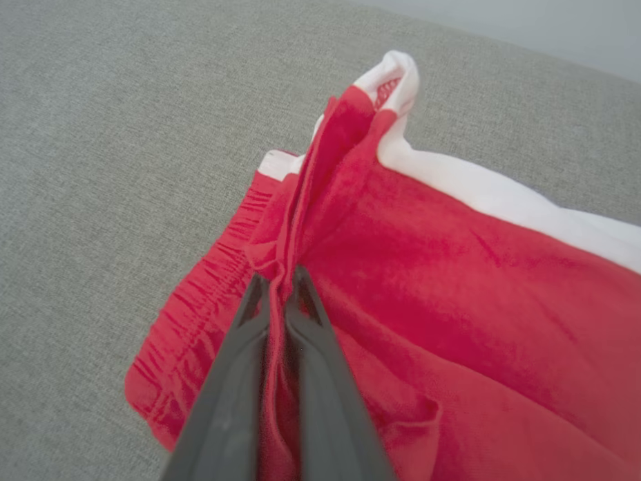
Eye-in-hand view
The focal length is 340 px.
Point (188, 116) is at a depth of 19.2 cm.
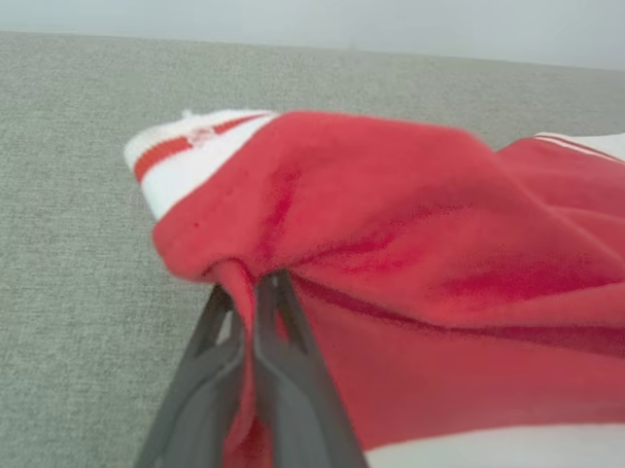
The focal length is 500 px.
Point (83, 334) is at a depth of 13.7 cm.
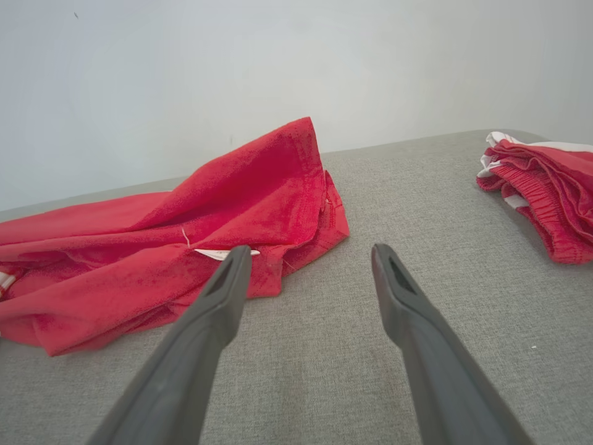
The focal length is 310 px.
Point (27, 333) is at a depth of 21.5 cm.
